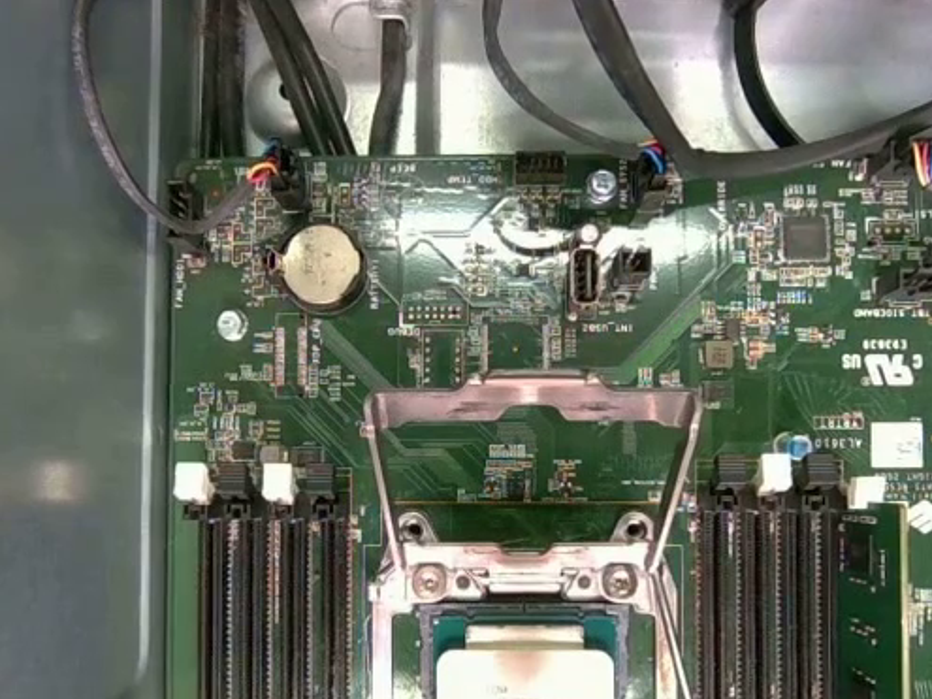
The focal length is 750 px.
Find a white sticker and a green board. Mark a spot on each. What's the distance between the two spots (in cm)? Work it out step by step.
White sticker: at (897, 443), depth ≈ 18.7 cm
Green board: at (767, 311), depth ≈ 18.9 cm
Offset in the image plane ≈ 4.7 cm
Depth offset = 18.9 − 18.7 = 0.2 cm
Straight-line distance = √(offset in the image plane² + depth offset²) = √(4.7² + 0.2²) = 4.7 cm
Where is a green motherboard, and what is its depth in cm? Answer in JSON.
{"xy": [872, 351], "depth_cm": 18.8}
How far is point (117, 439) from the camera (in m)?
0.171
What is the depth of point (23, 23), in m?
0.136
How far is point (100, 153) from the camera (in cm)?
16.2
